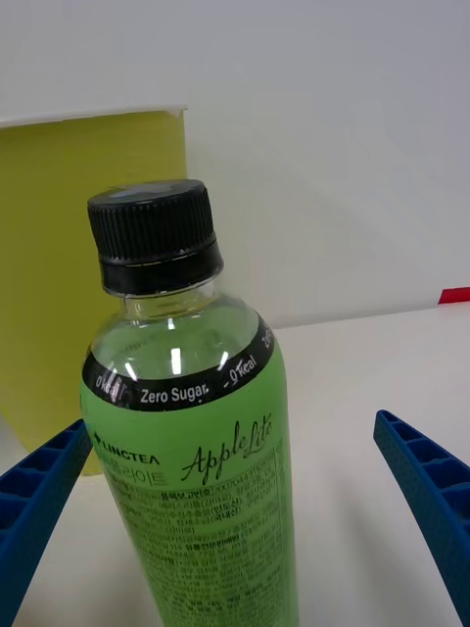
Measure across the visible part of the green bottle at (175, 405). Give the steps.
Real size ≈ 5.6 cm
Opposite edges: (83, 410), (286, 400)
Size in the image = √((286 - 83)² + (410 - 400)²) = 203 px
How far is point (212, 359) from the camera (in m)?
0.093
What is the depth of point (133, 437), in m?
0.093
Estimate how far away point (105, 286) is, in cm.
9.8
